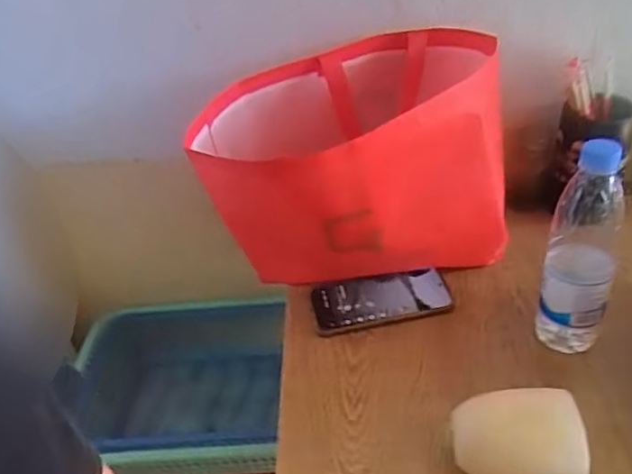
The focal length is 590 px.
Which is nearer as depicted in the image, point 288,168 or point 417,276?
point 288,168

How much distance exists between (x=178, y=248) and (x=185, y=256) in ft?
0.07

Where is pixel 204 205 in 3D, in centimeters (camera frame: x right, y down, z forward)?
(-20.5, -5.7, 109.8)

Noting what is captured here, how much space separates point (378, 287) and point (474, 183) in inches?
6.93

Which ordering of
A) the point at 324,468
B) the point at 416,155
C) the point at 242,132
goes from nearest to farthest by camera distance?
the point at 324,468
the point at 416,155
the point at 242,132

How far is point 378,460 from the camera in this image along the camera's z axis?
54.6 centimetres

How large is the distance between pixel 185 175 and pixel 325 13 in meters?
0.40

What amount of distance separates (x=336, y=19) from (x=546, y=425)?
600mm

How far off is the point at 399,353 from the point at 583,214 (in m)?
0.24

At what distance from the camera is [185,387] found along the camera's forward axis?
1016 mm

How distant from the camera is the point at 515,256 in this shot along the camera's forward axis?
33.23 inches

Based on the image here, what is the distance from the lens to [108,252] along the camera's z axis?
4.213ft

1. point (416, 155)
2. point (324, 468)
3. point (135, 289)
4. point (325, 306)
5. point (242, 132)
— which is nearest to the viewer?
point (324, 468)

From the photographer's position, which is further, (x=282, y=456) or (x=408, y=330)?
(x=408, y=330)

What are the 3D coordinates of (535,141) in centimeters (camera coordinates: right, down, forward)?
(30.6, -13.3, 80.8)

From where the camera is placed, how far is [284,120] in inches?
32.11

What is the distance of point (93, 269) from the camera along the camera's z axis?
131.7 centimetres

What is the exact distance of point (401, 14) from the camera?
750mm

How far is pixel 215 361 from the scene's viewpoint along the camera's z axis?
1.03m

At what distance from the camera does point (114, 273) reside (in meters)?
1.30

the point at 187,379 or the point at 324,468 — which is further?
the point at 187,379

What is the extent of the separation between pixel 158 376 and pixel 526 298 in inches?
25.64

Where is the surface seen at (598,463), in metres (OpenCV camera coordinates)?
(0.251, 0.201, 0.512)
